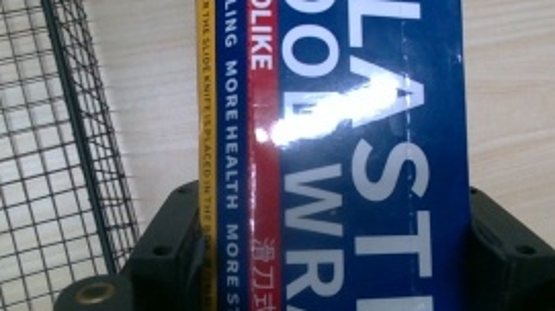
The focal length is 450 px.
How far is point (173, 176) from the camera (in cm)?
25.2
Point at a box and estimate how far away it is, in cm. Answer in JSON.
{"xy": [334, 158], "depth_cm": 8.2}
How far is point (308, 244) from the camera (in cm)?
8.0
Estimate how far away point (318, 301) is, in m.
0.079
